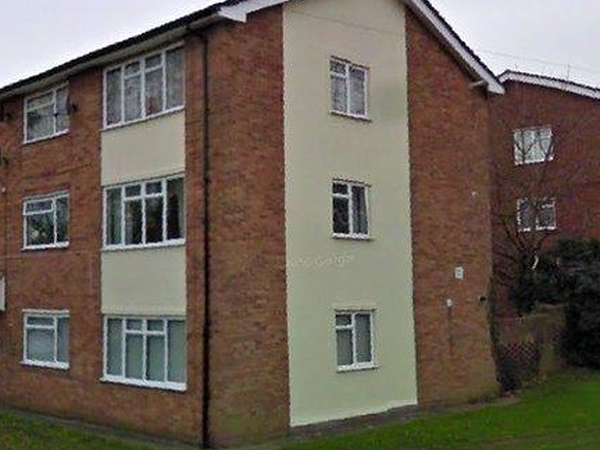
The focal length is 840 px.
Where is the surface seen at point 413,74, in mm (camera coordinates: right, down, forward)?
(2172, -2888, 16074)

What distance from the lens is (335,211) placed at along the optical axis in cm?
1438

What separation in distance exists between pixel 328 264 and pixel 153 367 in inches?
131

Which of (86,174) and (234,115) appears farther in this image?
(86,174)

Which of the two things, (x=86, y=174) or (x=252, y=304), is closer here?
(x=252, y=304)

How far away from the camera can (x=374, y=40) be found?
15.4 metres

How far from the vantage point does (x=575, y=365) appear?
1985 cm

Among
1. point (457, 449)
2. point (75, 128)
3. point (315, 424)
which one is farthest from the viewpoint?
point (75, 128)

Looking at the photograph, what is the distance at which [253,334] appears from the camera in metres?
12.7

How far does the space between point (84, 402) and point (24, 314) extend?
291 cm

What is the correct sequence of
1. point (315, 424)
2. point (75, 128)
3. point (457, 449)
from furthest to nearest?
point (75, 128)
point (315, 424)
point (457, 449)

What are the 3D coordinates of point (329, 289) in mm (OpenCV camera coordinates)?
(499, 1078, 13907)

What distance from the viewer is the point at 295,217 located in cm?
1356

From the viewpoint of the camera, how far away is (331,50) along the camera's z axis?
47.7 feet

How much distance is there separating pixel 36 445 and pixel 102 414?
183 cm

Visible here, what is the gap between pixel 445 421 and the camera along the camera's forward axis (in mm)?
13739

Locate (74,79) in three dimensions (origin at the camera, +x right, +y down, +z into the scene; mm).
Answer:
(-4256, -2736, 15845)

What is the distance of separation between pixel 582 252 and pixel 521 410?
7.27 m

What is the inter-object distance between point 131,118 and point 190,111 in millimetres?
1732

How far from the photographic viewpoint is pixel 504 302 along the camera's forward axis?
23.1 meters

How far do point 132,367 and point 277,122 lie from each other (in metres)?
4.72

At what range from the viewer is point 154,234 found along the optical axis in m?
13.8

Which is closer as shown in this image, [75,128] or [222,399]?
[222,399]
